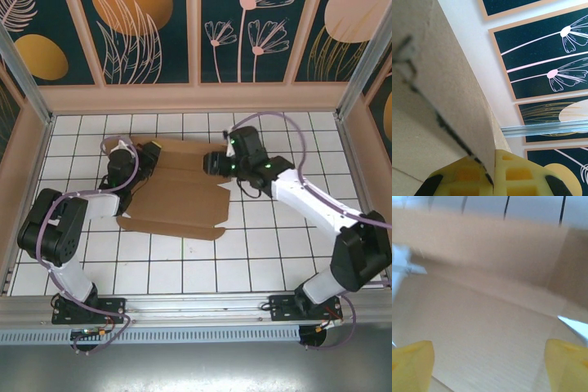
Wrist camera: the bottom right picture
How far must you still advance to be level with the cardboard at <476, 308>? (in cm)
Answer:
19.0 cm.
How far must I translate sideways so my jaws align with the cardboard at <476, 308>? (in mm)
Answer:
18 mm to the left.
